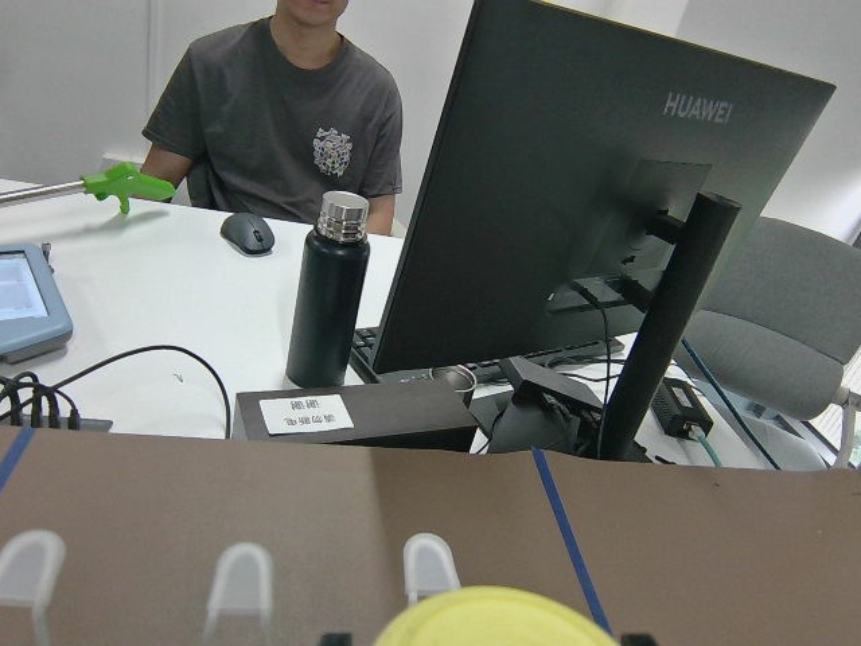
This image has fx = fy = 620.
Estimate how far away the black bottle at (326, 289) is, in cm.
66.0
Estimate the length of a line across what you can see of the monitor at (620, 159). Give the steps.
Real size ≈ 31.2 cm
Edge pixels: (566, 345), (657, 35)
Apparent size = √((657 - 566)² + (345 - 35)²) = 323 px
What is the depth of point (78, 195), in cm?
100.8
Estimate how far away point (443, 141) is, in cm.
43.9
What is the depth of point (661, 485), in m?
0.556
